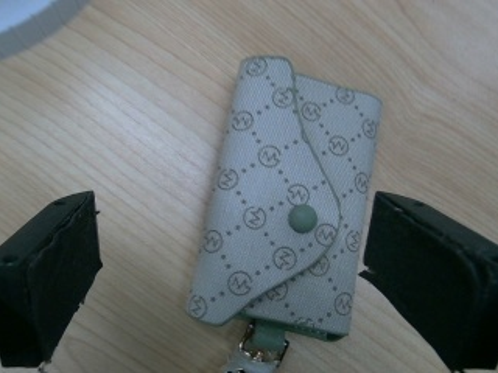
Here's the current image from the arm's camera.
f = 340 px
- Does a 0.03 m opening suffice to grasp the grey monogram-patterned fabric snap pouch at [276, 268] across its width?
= No
